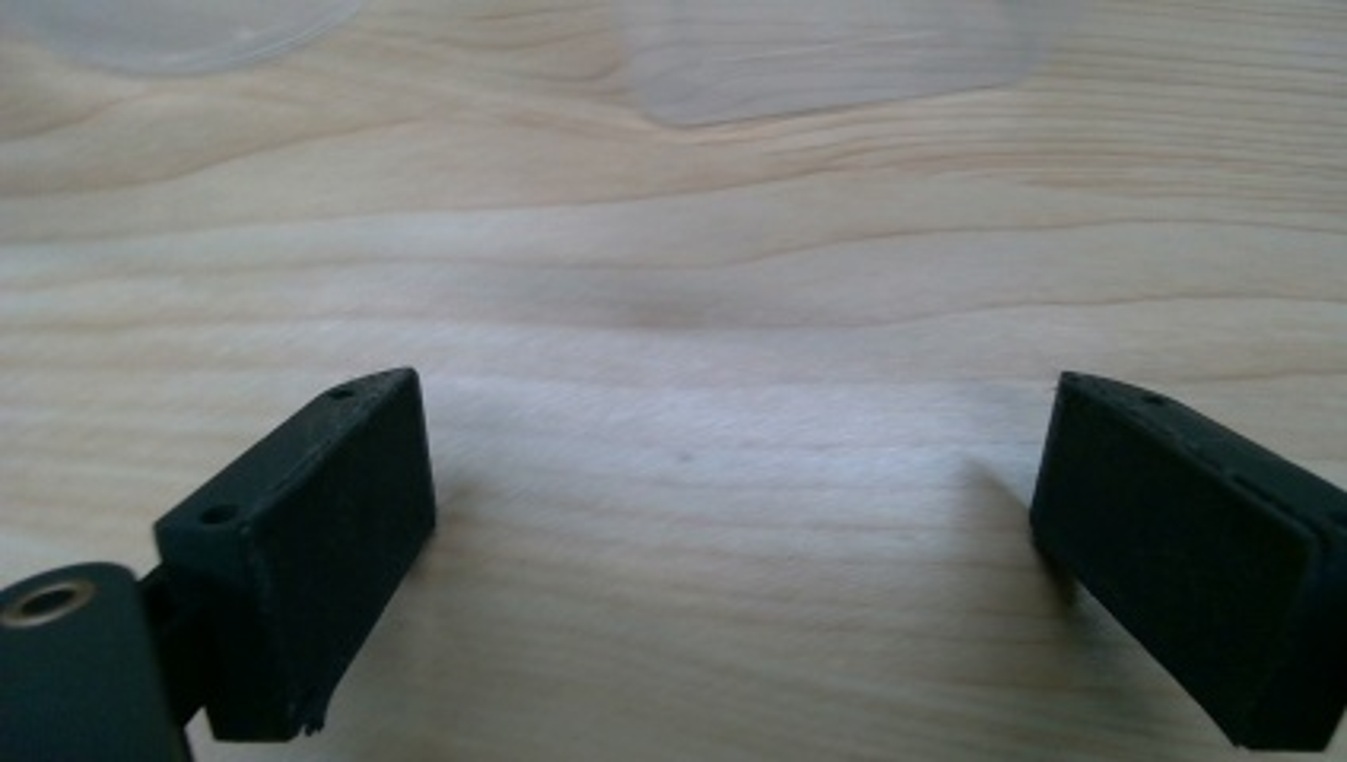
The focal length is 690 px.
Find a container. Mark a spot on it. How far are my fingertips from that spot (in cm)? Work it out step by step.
Where the fingertips would meet: at (726, 421), depth ≈ 11.2 cm
Container: at (735, 58), depth ≈ 14.0 cm
Ahead = object depth − fingertip depth = 14.0 − 11.2 = 2.8 cm
Right of the fingertips ≈ 0.4 cm
Down from the fingertips ≈ -7.2 cm
Total distance = √(ahead² + right² + down²) = √(2.8² + 0.4² + (-7.2)²) = 7.7 cm
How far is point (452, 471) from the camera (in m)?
0.103
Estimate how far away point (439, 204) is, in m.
0.123
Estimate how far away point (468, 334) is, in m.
0.112
